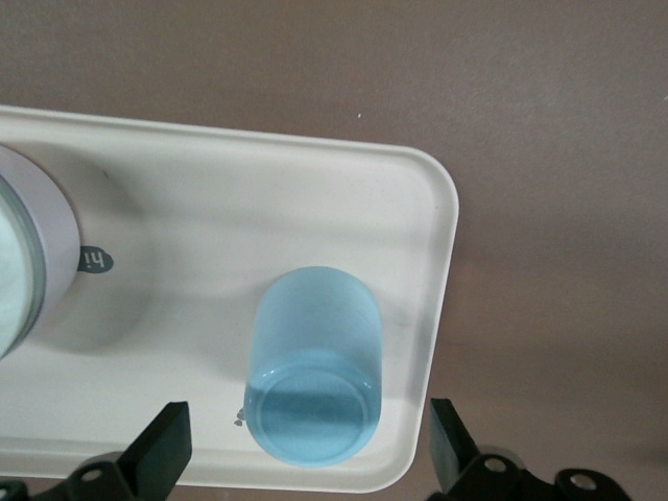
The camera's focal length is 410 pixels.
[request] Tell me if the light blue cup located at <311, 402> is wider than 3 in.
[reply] no
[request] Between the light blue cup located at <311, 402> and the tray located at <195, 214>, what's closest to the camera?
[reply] the light blue cup
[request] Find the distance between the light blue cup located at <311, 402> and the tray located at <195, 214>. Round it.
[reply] about 12 cm
